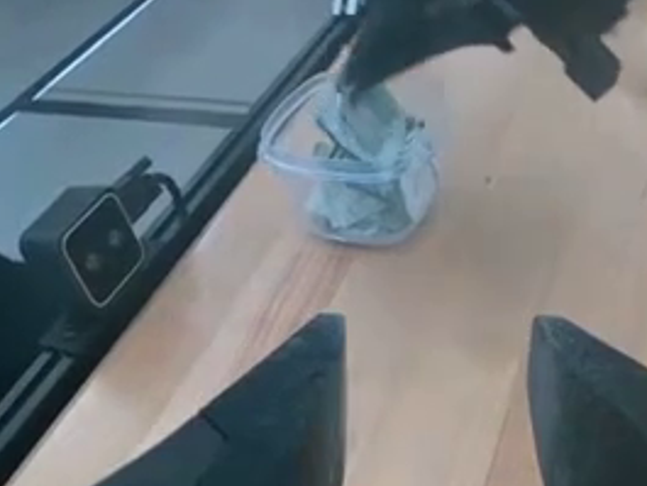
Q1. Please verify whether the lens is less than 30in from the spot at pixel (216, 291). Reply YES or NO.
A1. YES

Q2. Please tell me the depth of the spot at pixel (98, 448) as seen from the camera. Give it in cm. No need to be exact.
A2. about 34cm

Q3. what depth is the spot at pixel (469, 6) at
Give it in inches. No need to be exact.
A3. about 14in

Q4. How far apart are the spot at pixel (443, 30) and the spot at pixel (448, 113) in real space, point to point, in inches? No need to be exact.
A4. about 5in

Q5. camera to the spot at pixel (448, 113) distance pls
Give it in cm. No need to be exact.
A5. about 48cm

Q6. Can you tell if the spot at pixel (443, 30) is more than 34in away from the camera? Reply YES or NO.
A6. NO

